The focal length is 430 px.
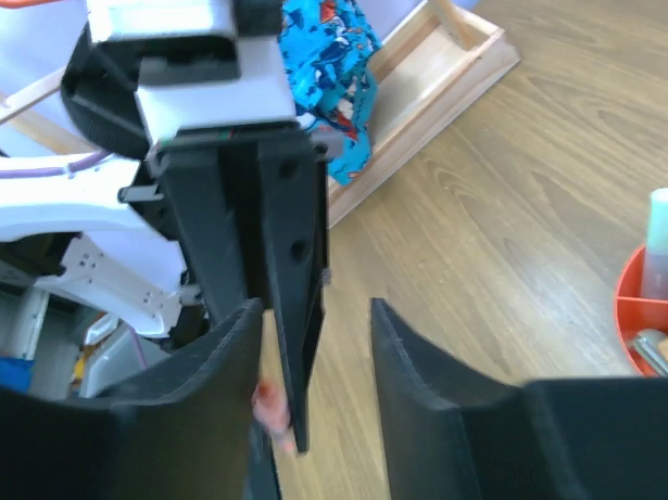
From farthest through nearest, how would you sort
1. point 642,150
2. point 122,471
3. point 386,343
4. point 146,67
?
point 642,150
point 146,67
point 386,343
point 122,471

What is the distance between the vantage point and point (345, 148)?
599mm

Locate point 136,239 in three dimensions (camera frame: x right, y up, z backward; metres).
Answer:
(-0.414, 0.023, -0.888)

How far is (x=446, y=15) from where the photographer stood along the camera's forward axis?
2.047 feet

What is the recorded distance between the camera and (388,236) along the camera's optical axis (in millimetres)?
599

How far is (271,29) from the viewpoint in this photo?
0.140 m

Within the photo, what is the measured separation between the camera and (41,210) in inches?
13.04

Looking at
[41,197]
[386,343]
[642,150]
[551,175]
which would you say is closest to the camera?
[386,343]

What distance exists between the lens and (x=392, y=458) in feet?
0.340

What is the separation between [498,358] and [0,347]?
3148 mm

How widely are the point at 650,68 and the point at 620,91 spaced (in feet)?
0.109

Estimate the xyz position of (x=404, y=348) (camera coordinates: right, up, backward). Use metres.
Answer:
(0.016, -0.022, -0.097)

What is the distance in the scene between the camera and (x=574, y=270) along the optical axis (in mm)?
413

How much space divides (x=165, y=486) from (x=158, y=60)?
136 mm

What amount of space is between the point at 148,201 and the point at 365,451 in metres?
0.358

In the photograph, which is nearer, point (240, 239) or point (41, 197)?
point (240, 239)

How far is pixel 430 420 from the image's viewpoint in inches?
2.43

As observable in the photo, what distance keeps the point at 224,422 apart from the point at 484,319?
39.9 cm

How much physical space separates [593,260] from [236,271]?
1.219 feet

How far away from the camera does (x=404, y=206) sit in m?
0.604

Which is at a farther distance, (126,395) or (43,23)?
(43,23)

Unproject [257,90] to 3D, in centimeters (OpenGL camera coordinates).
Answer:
(-3.0, 6.2, -16.6)

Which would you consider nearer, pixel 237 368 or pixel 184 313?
pixel 237 368
